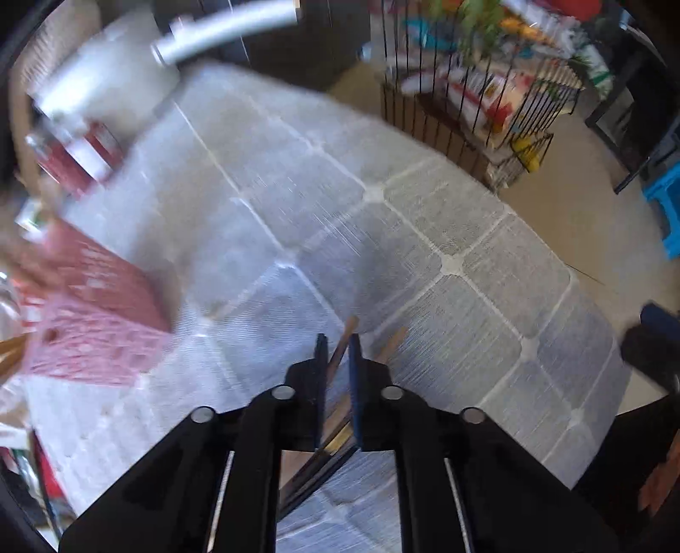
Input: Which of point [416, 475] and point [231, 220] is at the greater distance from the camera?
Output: Point [231, 220], by depth.
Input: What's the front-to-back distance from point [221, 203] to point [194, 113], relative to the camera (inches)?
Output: About 2.3 in further away.
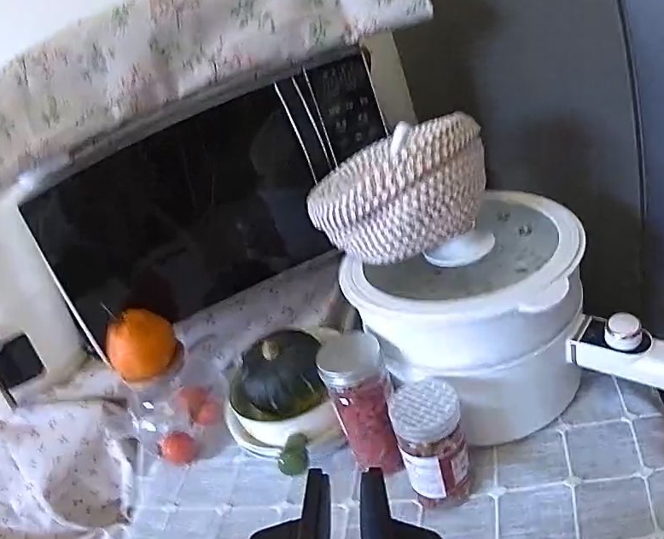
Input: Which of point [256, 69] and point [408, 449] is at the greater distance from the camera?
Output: Point [256, 69], by depth.
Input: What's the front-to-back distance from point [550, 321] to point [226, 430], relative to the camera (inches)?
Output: About 8.7 in further away.
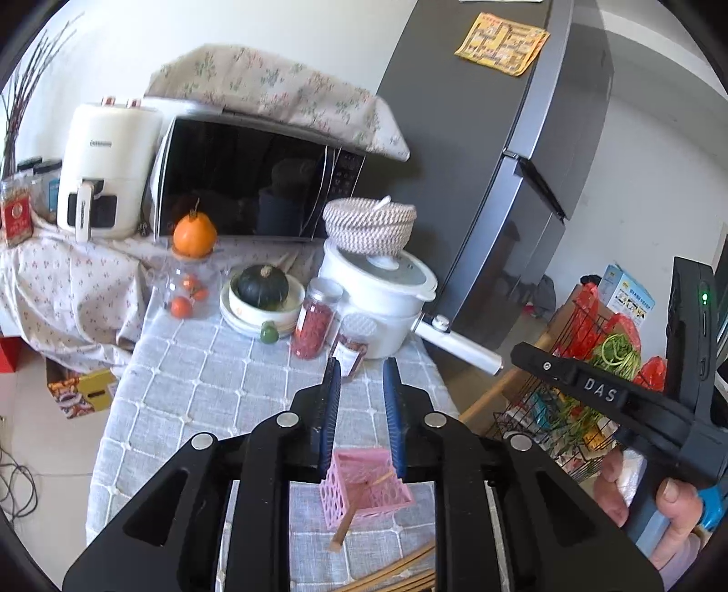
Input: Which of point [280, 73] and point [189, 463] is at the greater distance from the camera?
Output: Point [280, 73], by depth.
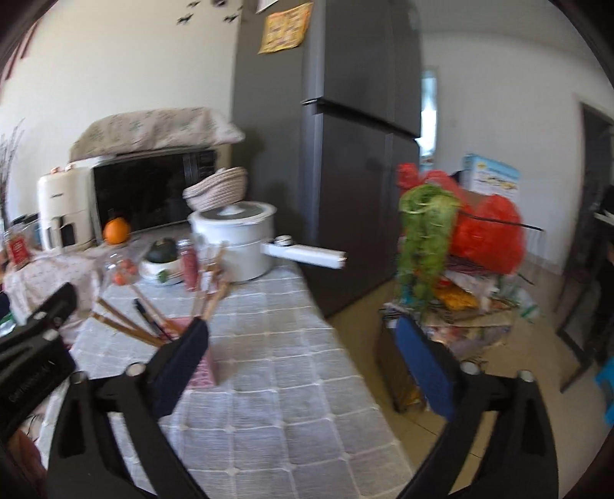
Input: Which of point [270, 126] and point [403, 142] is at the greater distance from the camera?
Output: Point [403, 142], by depth.
